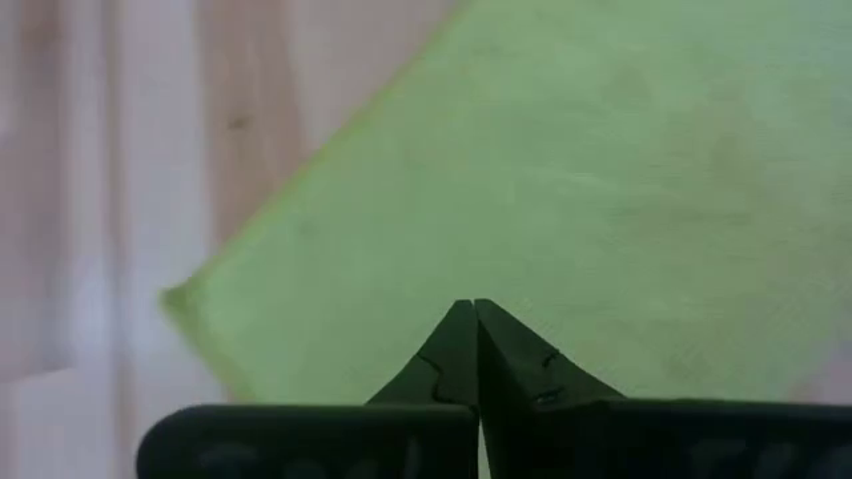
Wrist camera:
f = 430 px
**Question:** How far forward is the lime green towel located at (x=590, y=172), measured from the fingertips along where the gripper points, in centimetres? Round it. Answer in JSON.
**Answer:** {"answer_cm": 4}

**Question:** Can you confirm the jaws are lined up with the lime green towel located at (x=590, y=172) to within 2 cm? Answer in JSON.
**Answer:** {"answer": false}

